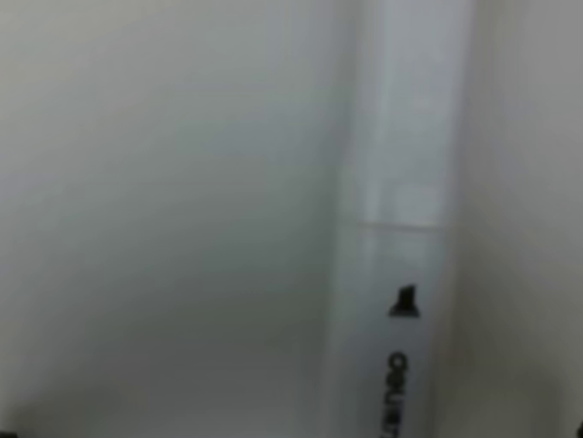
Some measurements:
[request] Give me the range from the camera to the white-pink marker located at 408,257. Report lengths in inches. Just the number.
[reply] 4.1
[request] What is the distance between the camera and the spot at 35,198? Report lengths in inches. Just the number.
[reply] 4.5
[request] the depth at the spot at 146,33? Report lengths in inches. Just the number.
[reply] 4.4
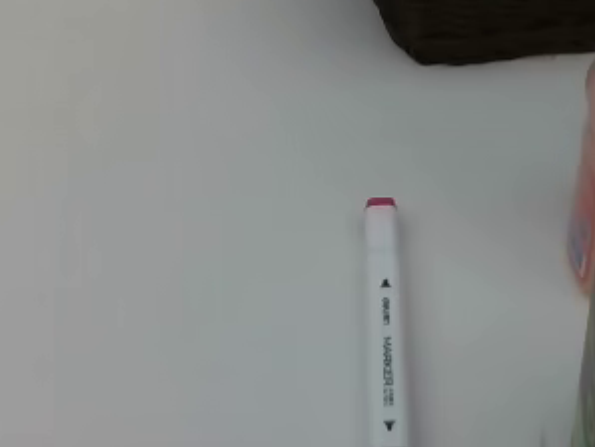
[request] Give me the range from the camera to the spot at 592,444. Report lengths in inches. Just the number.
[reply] 13.2
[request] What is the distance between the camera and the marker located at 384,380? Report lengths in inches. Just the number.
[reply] 16.2
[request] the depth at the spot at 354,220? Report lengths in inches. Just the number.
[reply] 18.9
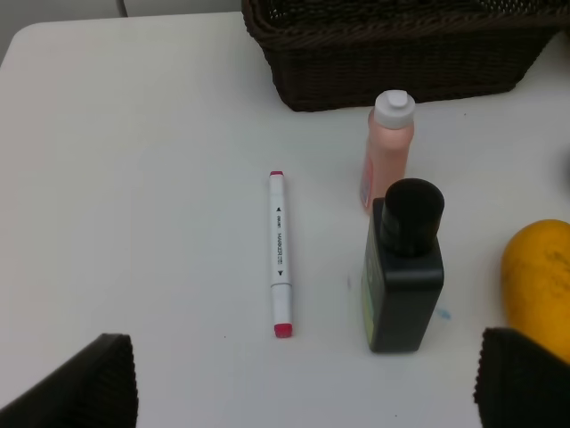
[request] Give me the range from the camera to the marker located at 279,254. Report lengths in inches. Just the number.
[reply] 16.3
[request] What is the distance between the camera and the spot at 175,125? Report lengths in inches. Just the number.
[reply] 20.7
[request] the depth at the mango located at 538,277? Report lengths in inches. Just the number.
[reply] 14.0
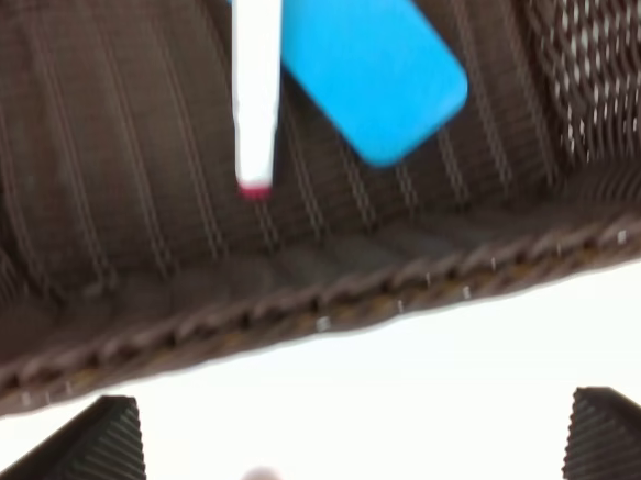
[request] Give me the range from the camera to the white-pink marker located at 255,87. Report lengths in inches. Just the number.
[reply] 9.6
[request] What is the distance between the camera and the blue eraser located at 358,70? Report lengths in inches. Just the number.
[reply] 9.8
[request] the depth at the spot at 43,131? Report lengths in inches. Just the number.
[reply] 10.8
